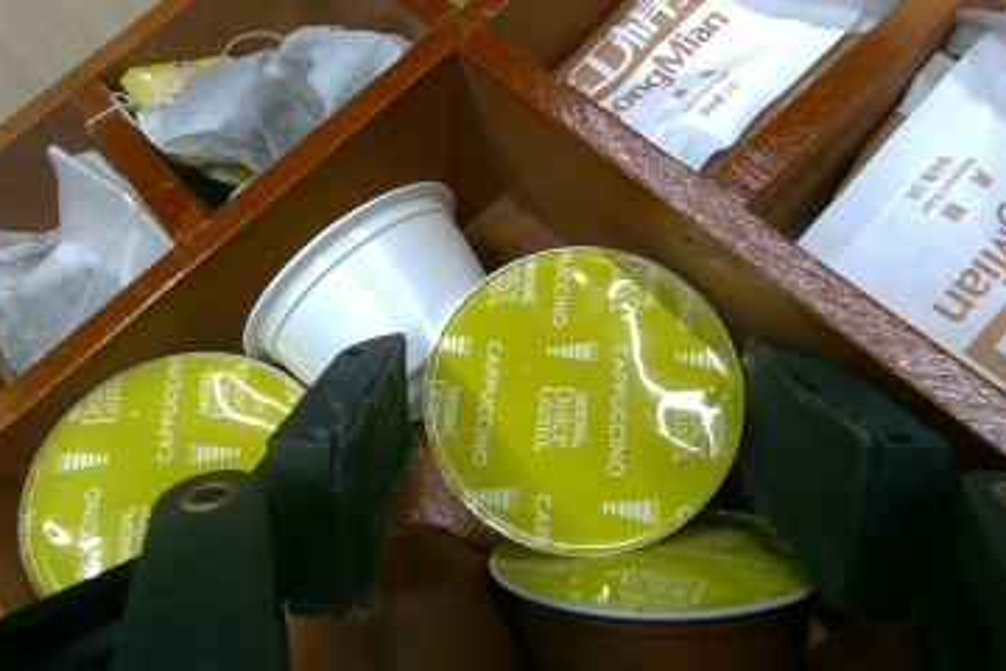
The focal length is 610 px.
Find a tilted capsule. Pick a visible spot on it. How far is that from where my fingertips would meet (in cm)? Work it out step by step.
Where the fingertips would meet: at (566, 370), depth ~ 11.2 cm
Tilted capsule: at (579, 395), depth ~ 9.9 cm
Ahead = object depth - fingertip depth = 9.9 - 11.2 = -1.3 cm
Right of the fingertips ~ 0.1 cm
Down from the fingertips ~ 0.3 cm
Distance = sqrt(ahead**2 + right**2 + down**2) = sqrt((-1.3)**2 + 0.1**2 + 0.3**2) = 1.3 cm
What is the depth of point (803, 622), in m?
0.068
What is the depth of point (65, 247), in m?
0.139
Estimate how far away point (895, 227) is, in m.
0.097
